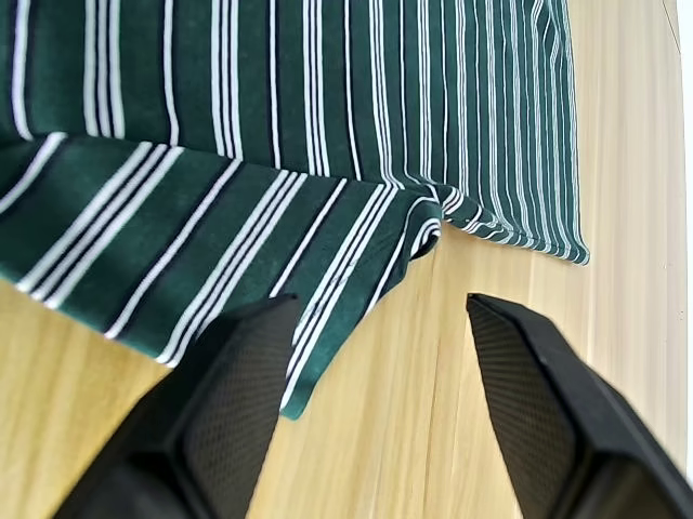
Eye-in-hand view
Q1. Give the range difference of the point at (429,43) relative to the point at (184,103). Give it in cm.
A1. 9.8 cm

Q2. What's the distance from my viewpoint to the point at (425,216)? Give it in cm.
A2. 18.6 cm

Q3. Say how far the point at (429,43) is from the point at (448,148). Give it in cm.
A3. 6.8 cm

Q4. Determine whether the point at (270,72) is positioned at a distance of less than 30 cm from the camera.
A4. yes

Q5. distance camera the point at (616,133)
Give it in cm.
A5. 48.2 cm

